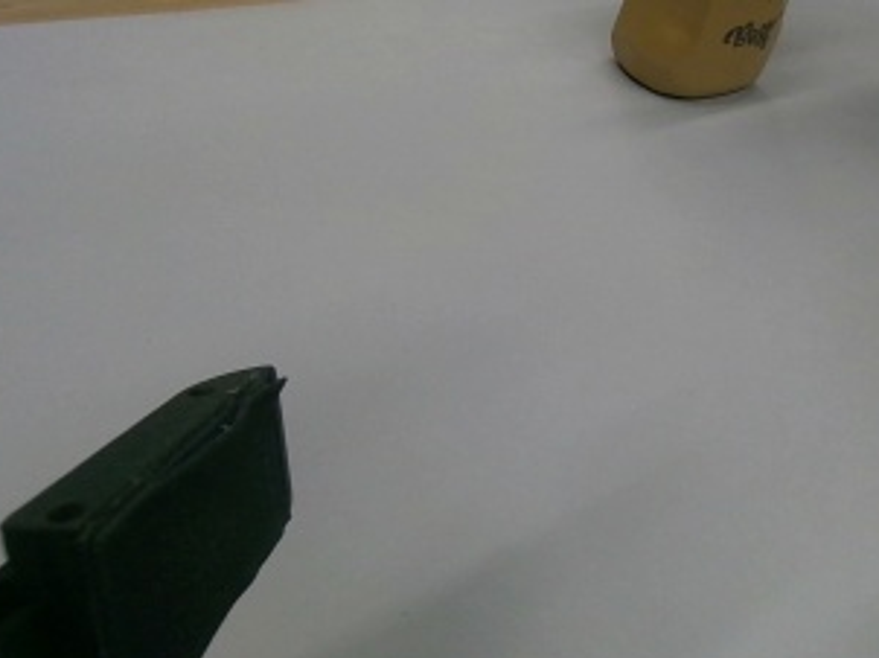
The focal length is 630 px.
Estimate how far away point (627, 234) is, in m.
0.24
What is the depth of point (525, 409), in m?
0.18
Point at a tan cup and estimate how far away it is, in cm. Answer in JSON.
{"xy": [691, 45], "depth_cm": 30.0}
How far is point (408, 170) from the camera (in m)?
0.25
